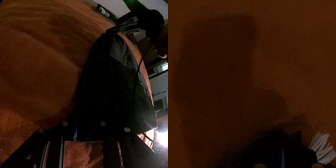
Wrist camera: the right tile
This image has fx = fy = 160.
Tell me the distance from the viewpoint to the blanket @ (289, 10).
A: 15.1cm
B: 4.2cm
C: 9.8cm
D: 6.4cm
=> A: 15.1cm
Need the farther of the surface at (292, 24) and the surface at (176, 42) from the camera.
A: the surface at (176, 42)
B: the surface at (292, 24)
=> A: the surface at (176, 42)
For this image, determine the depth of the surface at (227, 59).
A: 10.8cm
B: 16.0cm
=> B: 16.0cm
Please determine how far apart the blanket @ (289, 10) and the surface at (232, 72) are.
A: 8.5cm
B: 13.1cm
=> A: 8.5cm
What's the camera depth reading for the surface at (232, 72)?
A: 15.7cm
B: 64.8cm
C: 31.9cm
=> A: 15.7cm
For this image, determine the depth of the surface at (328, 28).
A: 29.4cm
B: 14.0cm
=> B: 14.0cm
